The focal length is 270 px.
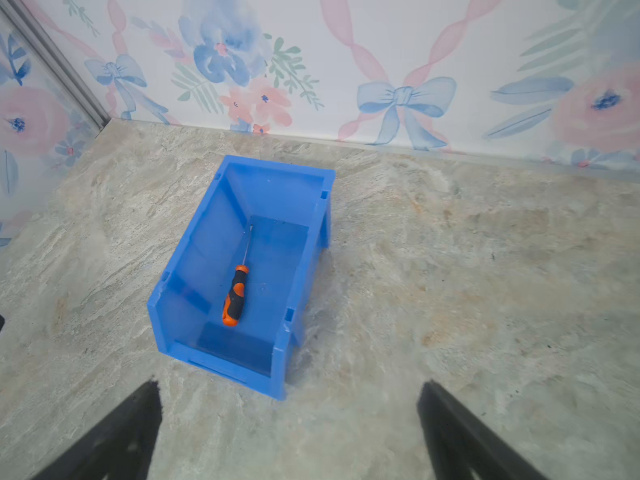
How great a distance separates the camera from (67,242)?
0.452m

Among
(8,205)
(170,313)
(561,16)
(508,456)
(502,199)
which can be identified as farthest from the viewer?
(8,205)

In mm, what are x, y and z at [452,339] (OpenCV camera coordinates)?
(156, 111, 341)

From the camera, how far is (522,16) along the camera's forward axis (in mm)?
343

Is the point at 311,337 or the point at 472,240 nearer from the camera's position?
the point at 311,337

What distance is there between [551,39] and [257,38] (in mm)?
388

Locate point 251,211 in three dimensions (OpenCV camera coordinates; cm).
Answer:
(-11.4, -4.2, 43.8)

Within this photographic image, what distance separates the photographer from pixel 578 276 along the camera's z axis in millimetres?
371

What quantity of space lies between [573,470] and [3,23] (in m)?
1.013

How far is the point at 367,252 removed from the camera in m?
0.402

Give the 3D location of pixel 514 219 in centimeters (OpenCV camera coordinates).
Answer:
(27.4, -2.8, 41.5)

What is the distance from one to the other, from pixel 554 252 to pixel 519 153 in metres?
0.173

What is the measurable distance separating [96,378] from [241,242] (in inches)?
10.11

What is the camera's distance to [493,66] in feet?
1.274

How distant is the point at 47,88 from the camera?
53.0cm

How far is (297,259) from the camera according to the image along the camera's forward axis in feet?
1.325

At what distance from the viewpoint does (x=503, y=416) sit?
0.303m

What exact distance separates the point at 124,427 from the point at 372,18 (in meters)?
0.460

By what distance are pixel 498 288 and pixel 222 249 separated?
366mm

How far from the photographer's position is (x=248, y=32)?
41.5 centimetres

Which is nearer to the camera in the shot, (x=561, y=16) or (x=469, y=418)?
(x=469, y=418)

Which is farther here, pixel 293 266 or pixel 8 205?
pixel 8 205

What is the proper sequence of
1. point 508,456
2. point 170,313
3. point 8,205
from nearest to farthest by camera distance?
1. point 508,456
2. point 170,313
3. point 8,205
